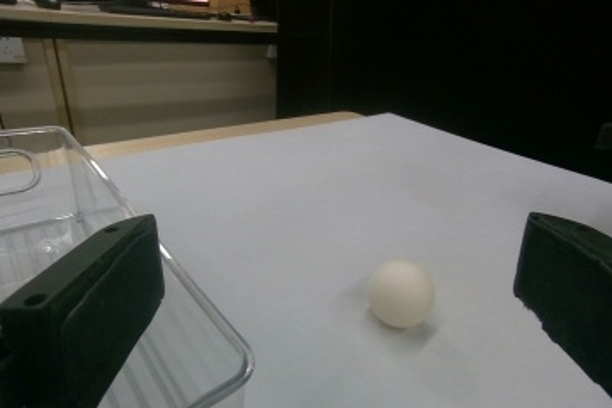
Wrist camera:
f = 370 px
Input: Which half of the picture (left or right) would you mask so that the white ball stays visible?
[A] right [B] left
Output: [B]
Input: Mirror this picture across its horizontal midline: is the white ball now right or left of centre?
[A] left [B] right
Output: [B]
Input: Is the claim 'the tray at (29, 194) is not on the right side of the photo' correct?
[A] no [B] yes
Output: [B]
